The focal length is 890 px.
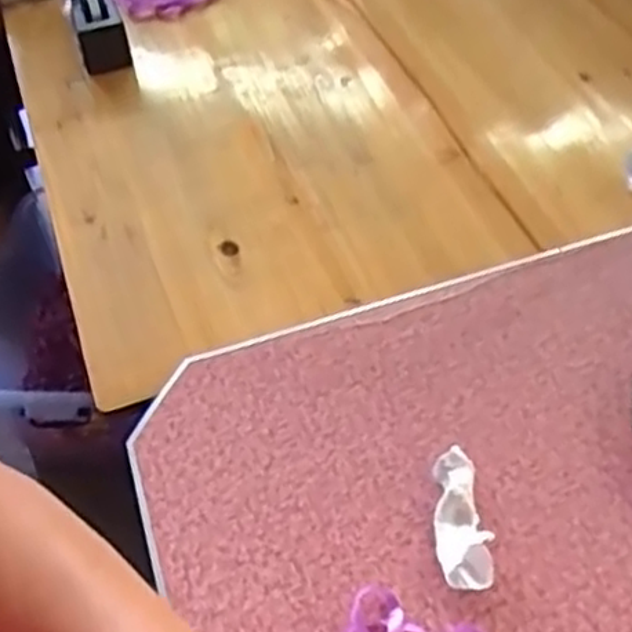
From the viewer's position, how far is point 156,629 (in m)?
0.35

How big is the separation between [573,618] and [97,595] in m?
0.43

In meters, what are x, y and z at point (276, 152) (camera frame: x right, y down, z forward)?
(-0.044, -0.181, 0.966)

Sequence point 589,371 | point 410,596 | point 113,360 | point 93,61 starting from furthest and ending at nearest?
1. point 93,61
2. point 113,360
3. point 589,371
4. point 410,596

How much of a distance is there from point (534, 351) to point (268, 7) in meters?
0.60

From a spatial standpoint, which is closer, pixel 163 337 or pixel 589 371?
pixel 589 371

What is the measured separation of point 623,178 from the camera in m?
0.92

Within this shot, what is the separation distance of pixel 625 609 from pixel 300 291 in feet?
1.35

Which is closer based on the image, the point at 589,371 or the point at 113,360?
the point at 589,371

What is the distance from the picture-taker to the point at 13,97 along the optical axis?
78.90 inches

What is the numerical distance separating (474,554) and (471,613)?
41 millimetres

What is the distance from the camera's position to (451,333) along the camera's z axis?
2.668ft

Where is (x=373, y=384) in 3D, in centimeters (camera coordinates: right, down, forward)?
(5.0, 5.9, 78.7)

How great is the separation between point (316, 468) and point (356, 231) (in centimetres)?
27.6

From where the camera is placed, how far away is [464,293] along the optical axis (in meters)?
0.83

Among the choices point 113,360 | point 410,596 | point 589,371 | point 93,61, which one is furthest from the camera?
point 93,61

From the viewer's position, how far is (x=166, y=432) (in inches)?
30.11

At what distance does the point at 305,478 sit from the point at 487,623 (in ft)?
0.58

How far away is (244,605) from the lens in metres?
0.68

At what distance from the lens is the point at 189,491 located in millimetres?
735

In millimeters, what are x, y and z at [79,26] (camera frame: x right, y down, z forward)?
(-285, -347, 1035)

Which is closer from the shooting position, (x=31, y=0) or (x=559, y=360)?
(x=559, y=360)

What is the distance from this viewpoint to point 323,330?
2.691 ft
